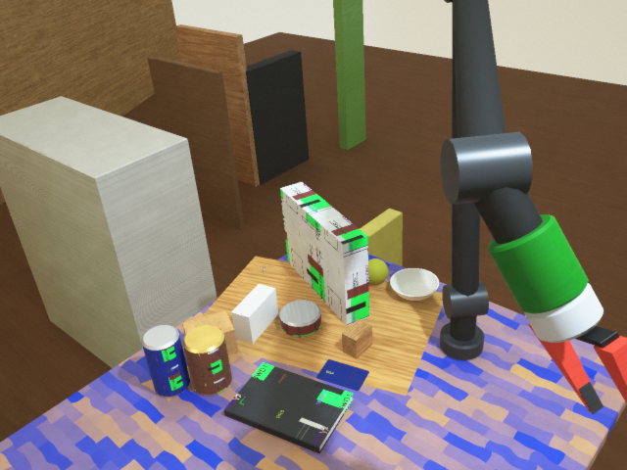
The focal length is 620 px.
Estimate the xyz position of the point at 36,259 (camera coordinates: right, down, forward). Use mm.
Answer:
(-1139, 103, 2536)

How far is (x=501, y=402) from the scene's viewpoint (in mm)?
1066

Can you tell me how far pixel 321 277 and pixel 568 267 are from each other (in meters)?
0.775

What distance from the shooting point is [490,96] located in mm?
638

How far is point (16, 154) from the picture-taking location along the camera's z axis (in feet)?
7.106

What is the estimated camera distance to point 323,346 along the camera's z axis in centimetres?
121.8

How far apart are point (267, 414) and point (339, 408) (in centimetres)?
12.3

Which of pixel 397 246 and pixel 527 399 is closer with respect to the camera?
pixel 527 399

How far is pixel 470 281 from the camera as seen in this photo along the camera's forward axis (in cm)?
109.2

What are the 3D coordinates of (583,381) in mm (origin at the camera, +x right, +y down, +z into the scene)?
(289, 157, 659)

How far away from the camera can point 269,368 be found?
1153 millimetres

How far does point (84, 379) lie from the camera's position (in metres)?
2.462

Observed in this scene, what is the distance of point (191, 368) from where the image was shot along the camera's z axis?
1.099m

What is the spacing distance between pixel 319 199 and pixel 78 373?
164.8cm

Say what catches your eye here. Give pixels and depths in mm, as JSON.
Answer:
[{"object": "box", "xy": [326, 252], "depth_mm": 1243}, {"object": "bowl", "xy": [414, 284], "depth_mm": 1364}, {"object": "can", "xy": [300, 318], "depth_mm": 1240}, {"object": "block", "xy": [357, 339], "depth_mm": 1159}]

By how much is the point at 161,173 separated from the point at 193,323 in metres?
0.911

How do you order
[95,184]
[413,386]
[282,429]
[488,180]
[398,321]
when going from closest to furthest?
[488,180]
[282,429]
[413,386]
[398,321]
[95,184]

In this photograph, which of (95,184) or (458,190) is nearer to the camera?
(458,190)
